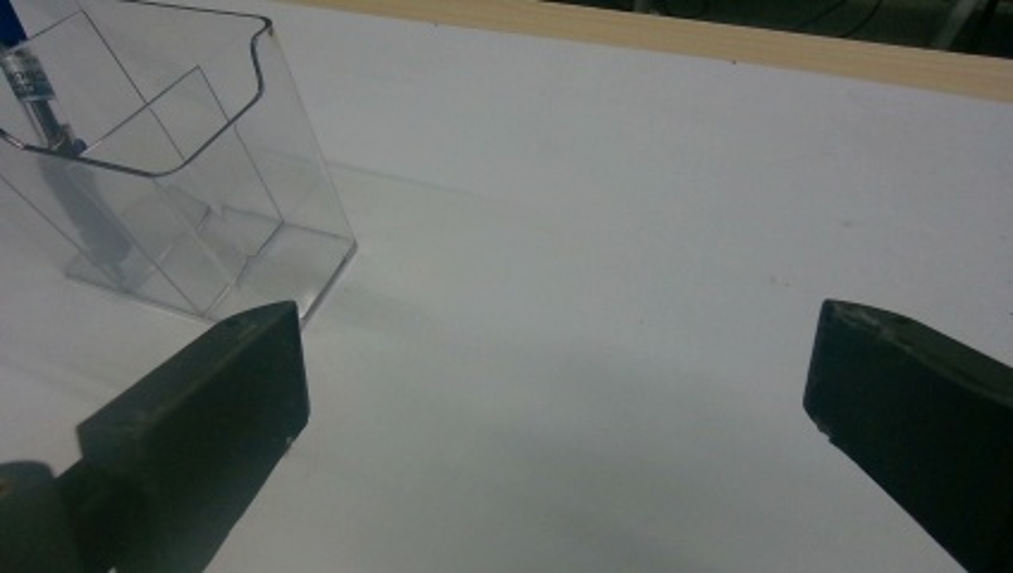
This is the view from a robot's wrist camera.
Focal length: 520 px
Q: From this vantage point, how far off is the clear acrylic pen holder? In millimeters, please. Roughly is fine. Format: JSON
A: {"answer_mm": 148}
